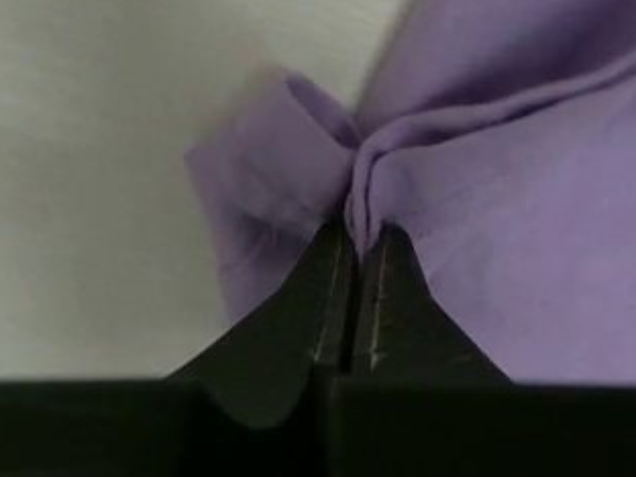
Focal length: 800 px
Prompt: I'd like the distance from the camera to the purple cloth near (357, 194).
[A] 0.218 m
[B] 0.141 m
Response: [B]

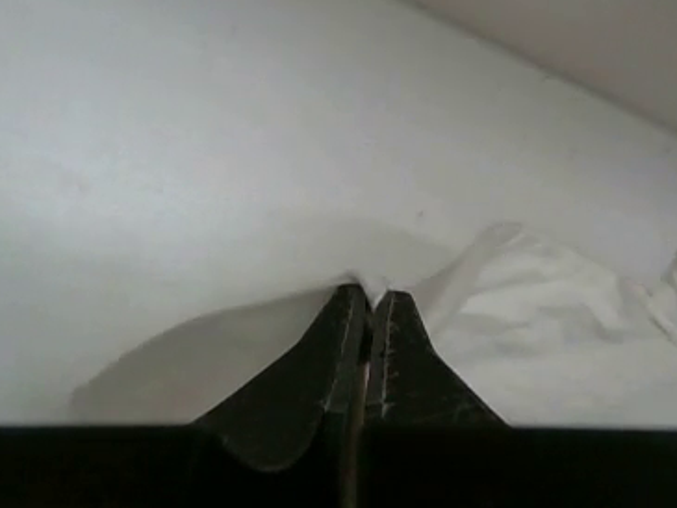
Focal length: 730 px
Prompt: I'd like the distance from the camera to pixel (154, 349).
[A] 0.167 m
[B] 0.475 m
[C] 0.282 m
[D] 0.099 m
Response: [B]

